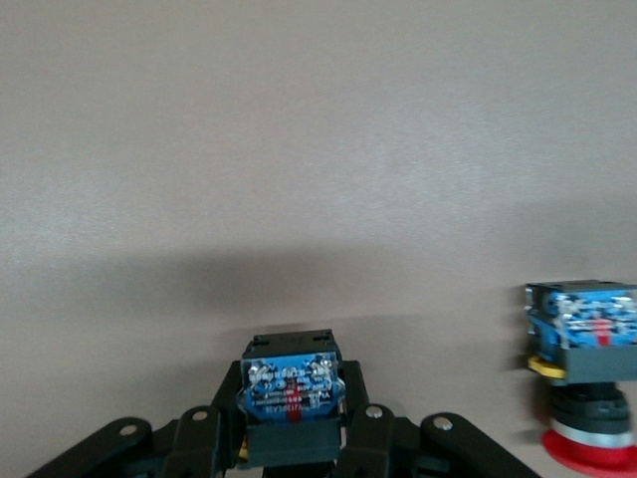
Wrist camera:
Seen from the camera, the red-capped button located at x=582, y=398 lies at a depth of 159 millimetres.
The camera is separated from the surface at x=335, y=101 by 179 millimetres.
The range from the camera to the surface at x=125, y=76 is 182 millimetres.
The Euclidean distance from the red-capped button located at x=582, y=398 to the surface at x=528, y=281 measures 52 millimetres.
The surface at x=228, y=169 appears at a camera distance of 182 millimetres.
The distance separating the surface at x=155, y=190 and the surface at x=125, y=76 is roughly 56 millimetres.
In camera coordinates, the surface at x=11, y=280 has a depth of 189 millimetres.
